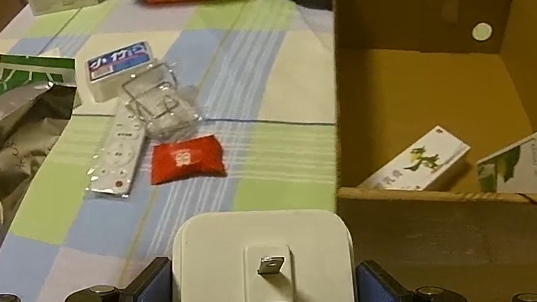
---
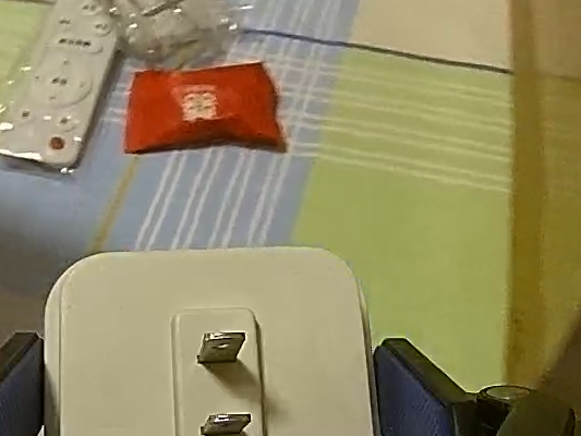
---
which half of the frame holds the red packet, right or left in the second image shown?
Left.
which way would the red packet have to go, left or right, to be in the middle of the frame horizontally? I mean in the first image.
Right.
